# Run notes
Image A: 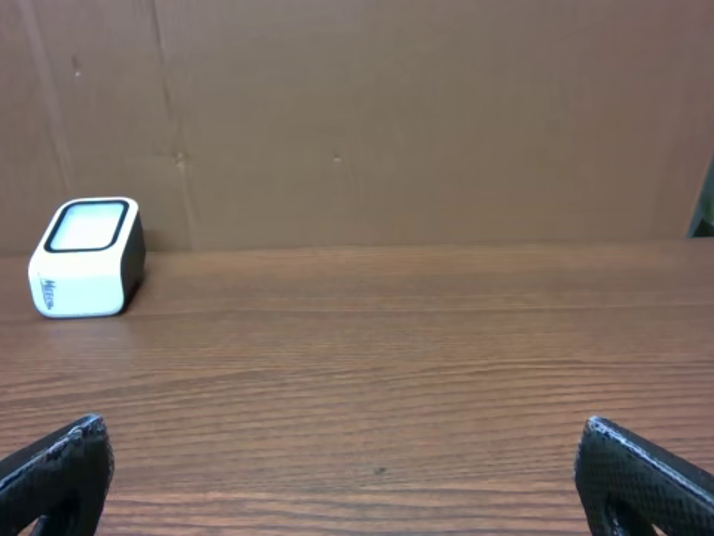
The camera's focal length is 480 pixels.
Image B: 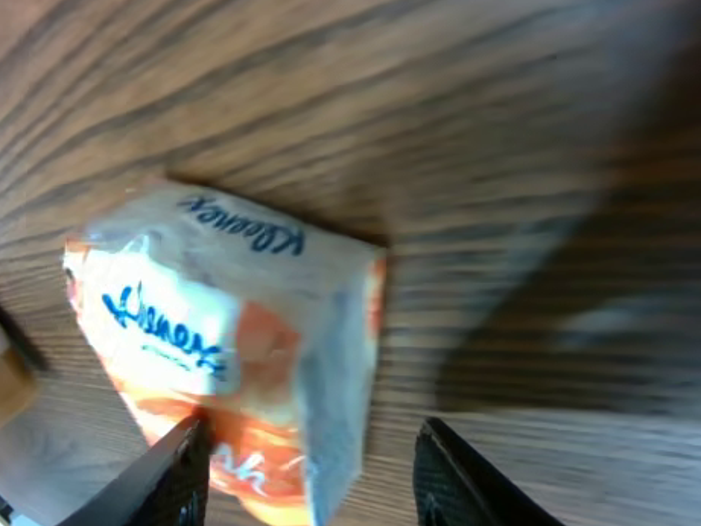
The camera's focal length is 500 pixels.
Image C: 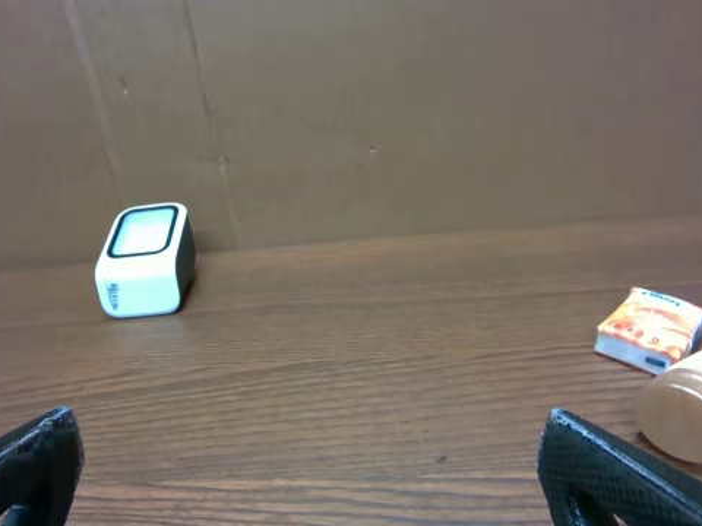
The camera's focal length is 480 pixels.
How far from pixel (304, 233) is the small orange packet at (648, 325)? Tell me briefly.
Just about 39.9cm.
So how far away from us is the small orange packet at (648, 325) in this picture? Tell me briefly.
The small orange packet at (648, 325) sits about 37.6cm away.
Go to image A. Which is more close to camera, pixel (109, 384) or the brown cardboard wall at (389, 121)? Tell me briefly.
It looks like pixel (109, 384) is nearer.
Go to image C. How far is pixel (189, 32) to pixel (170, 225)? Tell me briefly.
I get 22.6cm.
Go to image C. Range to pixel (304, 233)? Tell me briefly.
Pixel (304, 233) sits about 64.0cm away.
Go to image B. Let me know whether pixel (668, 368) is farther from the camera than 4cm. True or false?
True.
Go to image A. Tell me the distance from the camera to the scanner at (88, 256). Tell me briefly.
Roughly 46.7cm.
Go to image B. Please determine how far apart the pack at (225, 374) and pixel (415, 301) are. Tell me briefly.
About 3.6cm, straight-line.
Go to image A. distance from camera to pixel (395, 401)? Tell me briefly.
37.3cm or so.
